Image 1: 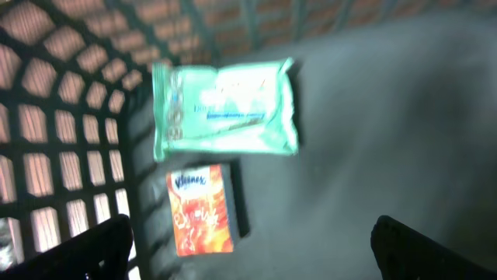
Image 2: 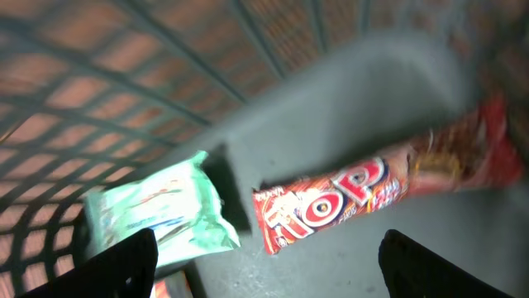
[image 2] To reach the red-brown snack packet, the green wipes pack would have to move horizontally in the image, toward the right.
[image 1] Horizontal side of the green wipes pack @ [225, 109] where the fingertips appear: right
